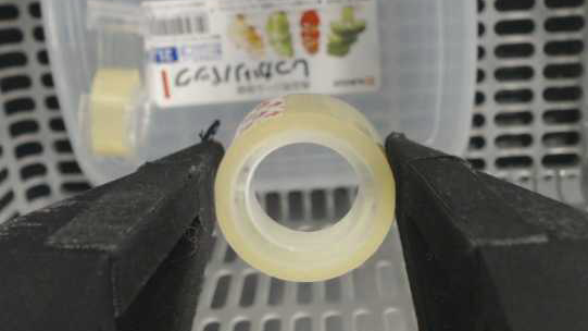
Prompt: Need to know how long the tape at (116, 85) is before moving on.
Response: 4.1 cm

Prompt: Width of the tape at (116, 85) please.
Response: 1.9 cm

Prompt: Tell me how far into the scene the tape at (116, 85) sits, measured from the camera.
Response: 32.1 cm

